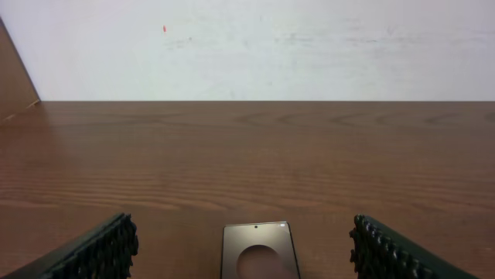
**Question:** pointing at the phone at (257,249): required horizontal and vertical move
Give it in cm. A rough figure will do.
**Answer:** 1 centimeter to the right / 15 centimeters down

